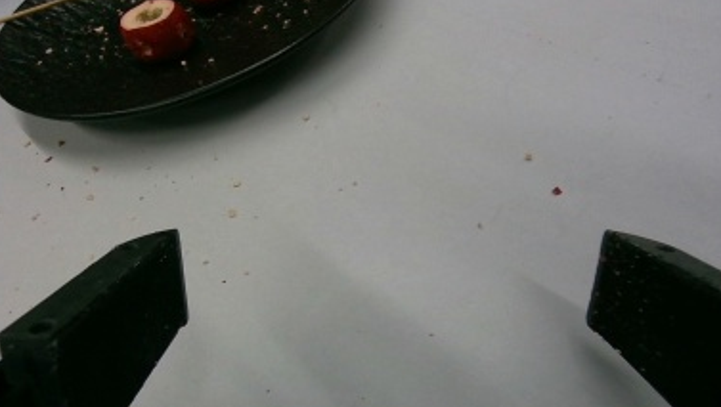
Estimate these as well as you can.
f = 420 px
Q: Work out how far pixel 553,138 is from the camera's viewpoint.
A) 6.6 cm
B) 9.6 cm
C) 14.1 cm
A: C) 14.1 cm
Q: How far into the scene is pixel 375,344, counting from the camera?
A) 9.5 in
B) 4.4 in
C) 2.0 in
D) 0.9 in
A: B) 4.4 in
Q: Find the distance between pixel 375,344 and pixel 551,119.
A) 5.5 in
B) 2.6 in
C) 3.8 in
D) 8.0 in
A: C) 3.8 in
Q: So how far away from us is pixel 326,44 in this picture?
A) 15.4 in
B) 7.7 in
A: B) 7.7 in
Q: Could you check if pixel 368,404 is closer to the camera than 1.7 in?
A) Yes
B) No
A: B) No
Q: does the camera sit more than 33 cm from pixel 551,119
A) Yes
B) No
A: B) No
